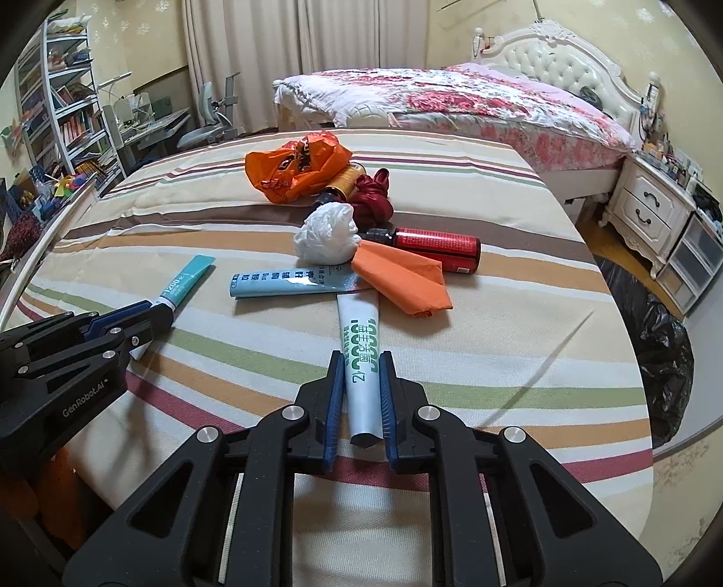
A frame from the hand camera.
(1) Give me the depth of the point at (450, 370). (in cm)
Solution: about 12.5 cm
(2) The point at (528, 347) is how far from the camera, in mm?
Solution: about 129 mm
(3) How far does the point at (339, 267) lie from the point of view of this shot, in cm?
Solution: about 16.7 cm
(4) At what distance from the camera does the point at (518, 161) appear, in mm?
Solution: about 295 mm
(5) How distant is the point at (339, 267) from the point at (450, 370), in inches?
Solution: about 3.4 in
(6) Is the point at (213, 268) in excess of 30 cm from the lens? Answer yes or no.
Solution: no
